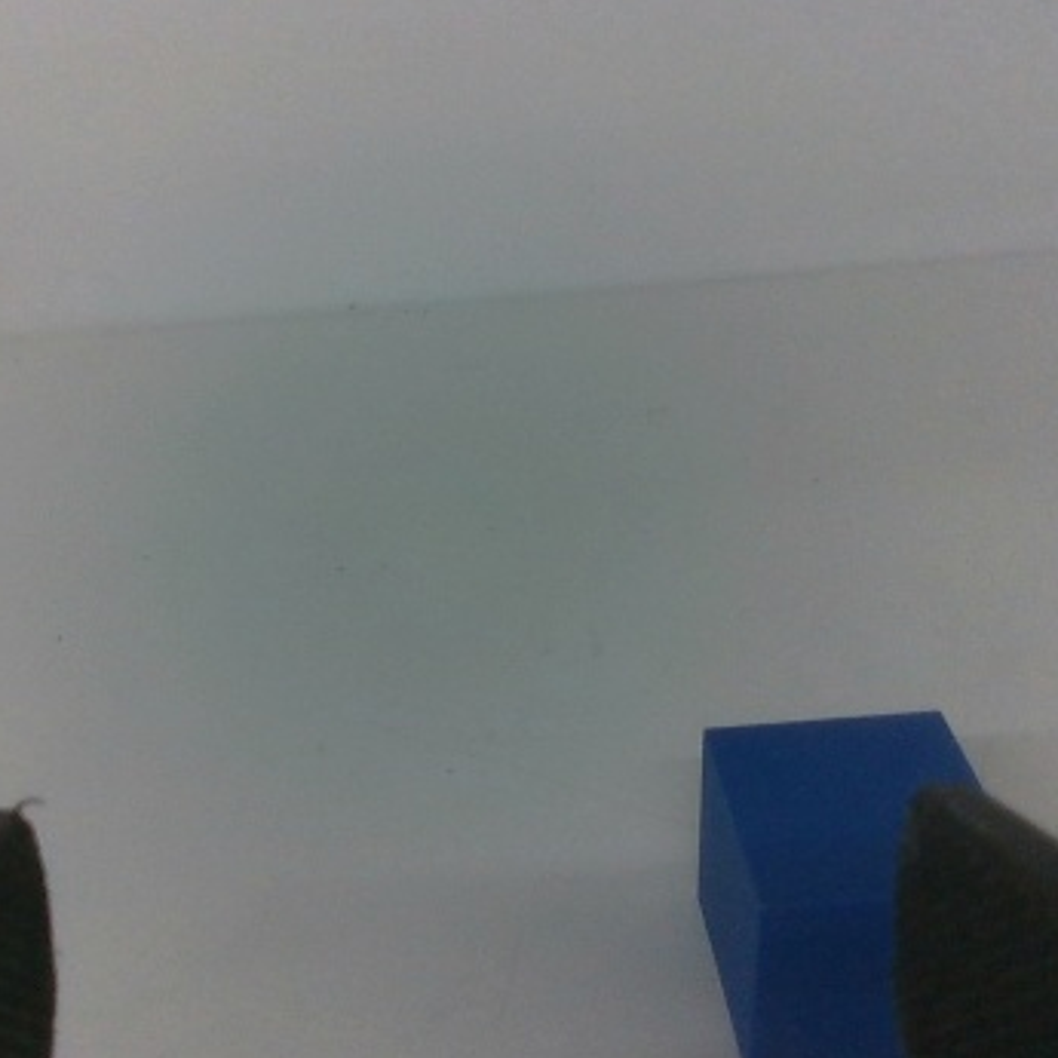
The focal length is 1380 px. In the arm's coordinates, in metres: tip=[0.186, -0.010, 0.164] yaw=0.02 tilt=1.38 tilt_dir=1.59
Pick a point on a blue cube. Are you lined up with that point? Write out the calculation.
Blue cube: pixel (826, 884)
Where the gripper would land if lowered vertically: below the image
Gap right in the image ≈ 0.064 m
Gap up in the image ≈ 0.096 m
Image right, in the arm's axes = (cos(yaw), sin(yaw)) = (cos(0.02), sin(0.02)) = (1.000, 0.020)
Image up, in the arm's axes = (-sin(yaw), cos(yaw)) = (-0.020, 1.000)
Move = gap right × image right + gap up × image up = 0.064 × (1.000, 0.020) + 0.096 × (-0.020, 1.000) = (0.062, 0.097) m
Goal = tip + move = (0.186, -0.010) + (0.062, 0.097) = (0.248, 0.087) m
Length of the move = √(0.062² + 0.097²) = 0.115 m
Lined up (within 0.02 m)? 0.115 ≥ 0.02, so no
